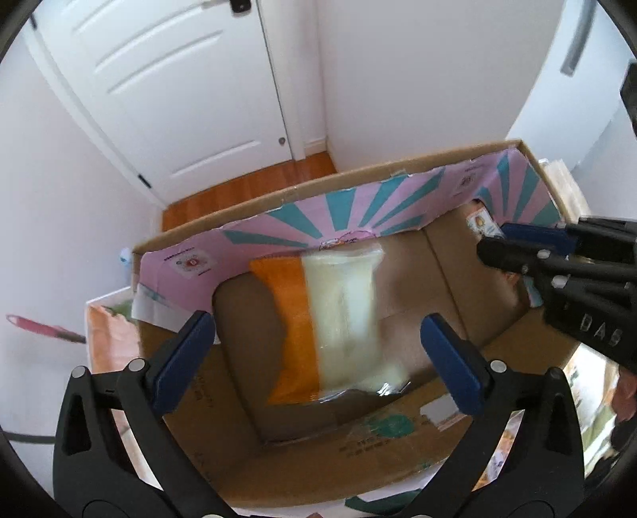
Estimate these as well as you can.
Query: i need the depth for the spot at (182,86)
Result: It's about 0.66 m away.
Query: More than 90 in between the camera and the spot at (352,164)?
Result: No
